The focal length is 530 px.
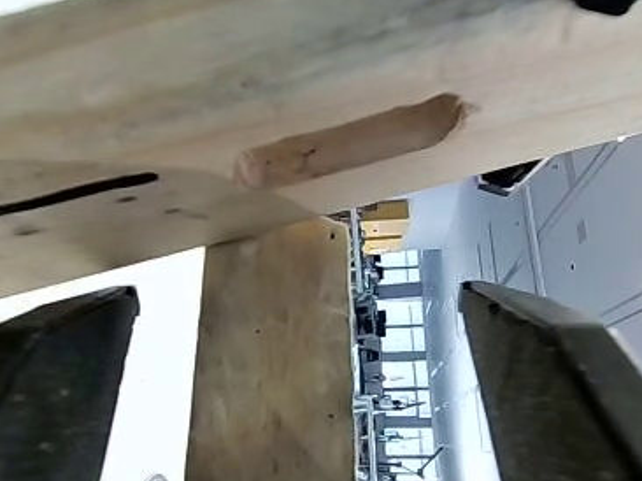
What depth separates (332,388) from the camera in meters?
0.092

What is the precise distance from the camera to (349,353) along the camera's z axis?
94mm

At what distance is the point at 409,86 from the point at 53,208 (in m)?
0.048

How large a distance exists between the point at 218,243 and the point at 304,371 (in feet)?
0.094

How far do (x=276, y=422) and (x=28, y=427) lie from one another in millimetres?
42

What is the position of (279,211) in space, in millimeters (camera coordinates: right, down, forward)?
(-7, -5, 91)

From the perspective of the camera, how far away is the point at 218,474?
0.291ft

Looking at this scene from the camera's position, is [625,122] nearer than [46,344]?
No

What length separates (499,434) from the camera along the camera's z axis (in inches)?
3.59

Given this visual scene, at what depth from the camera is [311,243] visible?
0.100m

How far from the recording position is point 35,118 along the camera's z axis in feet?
0.194

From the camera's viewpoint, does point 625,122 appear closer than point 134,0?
No

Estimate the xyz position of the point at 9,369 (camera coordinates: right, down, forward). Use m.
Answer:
(-0.037, 0.015, 0.060)

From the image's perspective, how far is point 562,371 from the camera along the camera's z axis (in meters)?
0.067

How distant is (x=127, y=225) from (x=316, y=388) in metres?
0.043

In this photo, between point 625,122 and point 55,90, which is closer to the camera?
point 55,90

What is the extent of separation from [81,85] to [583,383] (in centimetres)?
6.7

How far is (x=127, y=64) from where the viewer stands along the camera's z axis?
0.060 metres

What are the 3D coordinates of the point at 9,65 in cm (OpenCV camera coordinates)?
(-3.6, -2.0, 6.1)

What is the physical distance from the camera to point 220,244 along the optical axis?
0.100 m
